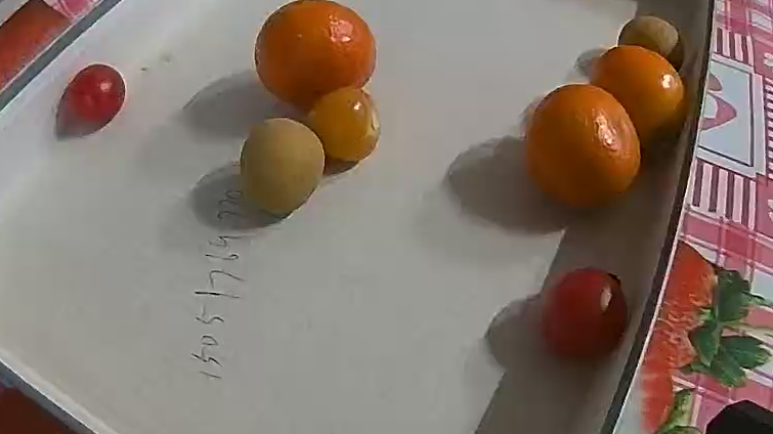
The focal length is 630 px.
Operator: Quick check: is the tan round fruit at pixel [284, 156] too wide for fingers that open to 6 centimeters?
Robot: no
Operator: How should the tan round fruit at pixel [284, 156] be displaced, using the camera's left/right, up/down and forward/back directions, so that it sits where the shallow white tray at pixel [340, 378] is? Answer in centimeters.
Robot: right: 1.5 centimeters, down: 6.2 centimeters, back: 1.2 centimeters
